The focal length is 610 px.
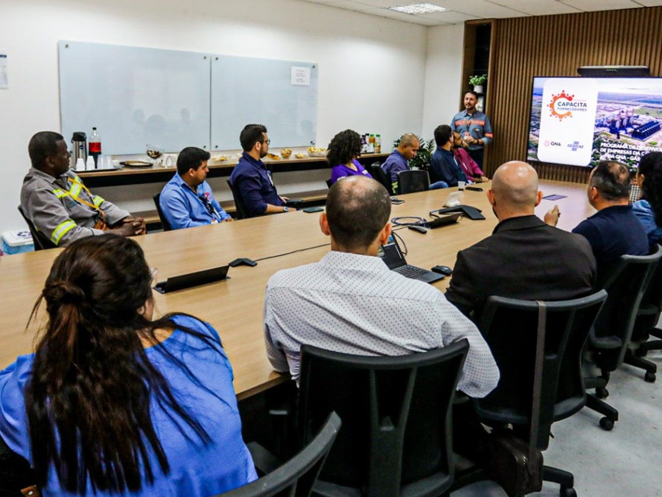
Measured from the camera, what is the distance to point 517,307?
179 cm

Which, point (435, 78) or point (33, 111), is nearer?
point (33, 111)

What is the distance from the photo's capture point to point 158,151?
5.83 m

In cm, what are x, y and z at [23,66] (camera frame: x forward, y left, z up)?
(491, 249, 147)

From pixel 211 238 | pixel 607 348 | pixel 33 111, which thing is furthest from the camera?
pixel 33 111

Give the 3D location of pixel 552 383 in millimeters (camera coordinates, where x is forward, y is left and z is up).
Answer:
(1987, -708, -432)

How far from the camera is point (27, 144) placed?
199 inches

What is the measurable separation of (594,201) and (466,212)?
1.44 metres

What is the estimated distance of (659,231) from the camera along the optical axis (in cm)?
321

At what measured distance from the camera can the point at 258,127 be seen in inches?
176

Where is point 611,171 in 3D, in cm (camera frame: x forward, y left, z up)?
(272, -123, 34)

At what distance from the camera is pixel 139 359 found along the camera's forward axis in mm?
1027

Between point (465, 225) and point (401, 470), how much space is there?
248cm

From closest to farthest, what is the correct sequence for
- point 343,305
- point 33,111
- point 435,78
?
point 343,305 < point 33,111 < point 435,78

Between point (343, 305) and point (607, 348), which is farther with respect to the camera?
point (607, 348)

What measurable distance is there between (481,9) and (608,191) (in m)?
5.28

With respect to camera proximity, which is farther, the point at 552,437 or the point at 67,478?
the point at 552,437

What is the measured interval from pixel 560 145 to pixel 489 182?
78.5 inches

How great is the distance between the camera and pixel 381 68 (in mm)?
8075

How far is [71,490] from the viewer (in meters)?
1.00

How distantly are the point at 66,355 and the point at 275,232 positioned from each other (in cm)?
257

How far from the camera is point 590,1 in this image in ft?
21.6

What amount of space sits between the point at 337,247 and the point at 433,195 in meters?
3.34
